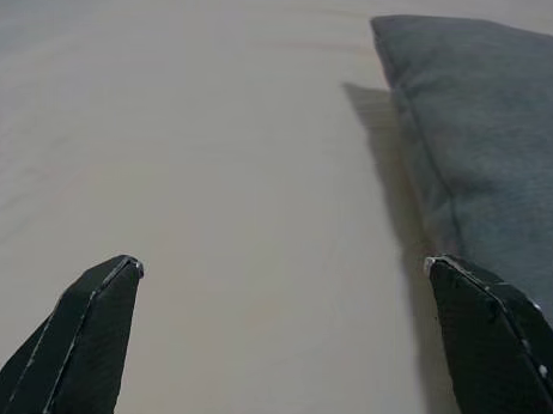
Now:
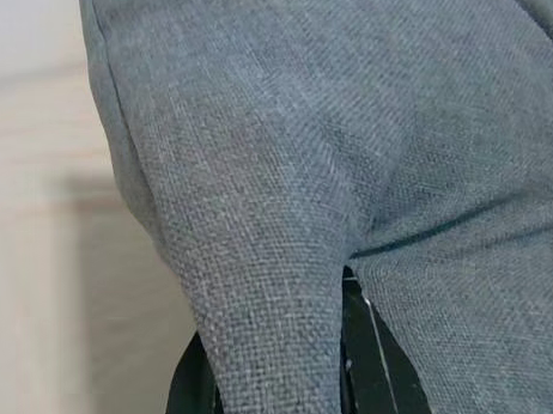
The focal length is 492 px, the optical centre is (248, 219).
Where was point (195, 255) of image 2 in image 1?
moved
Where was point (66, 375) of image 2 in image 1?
[282, 154]
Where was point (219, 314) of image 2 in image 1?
moved
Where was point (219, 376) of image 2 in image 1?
moved
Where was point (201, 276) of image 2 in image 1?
moved
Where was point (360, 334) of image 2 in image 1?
on the gripper
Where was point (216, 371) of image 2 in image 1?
moved
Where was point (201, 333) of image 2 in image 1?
on the gripper
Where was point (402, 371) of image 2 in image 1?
on the gripper
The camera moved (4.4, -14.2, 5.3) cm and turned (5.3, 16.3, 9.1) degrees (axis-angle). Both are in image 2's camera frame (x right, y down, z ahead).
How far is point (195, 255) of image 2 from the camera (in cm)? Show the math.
In image 1: it moved, so can't triangulate
Depth by eye ≈ 7.4 cm
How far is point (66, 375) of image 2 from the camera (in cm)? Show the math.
In image 1: (282, 154)
Lens distortion: small
With the camera's turn undone = (282, 154) rotated by (-5.3, -16.3, -9.1) degrees = (134, 206)
Shift in y = 206 - 375 = -169 px
Pixels from centre = 206 - 219 = -13 px
Depth = (focal length × move down - pixels from centre × move ahead) / shift = (492 × (-14.2) - (-13) × 5.3) / (-169) = (-6986.4 - (-68.9)) / (-169) = -6917.5 / (-169) = 40.9 cm
